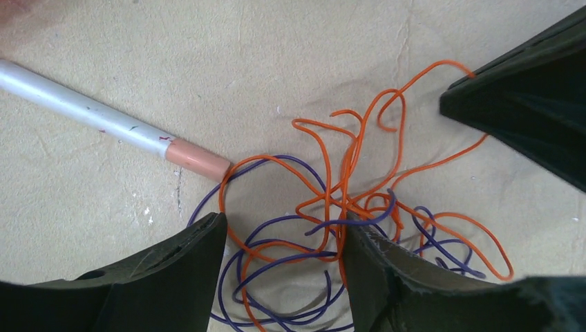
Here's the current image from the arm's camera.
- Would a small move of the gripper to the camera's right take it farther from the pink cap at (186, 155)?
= yes
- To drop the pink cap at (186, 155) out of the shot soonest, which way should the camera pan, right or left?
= right
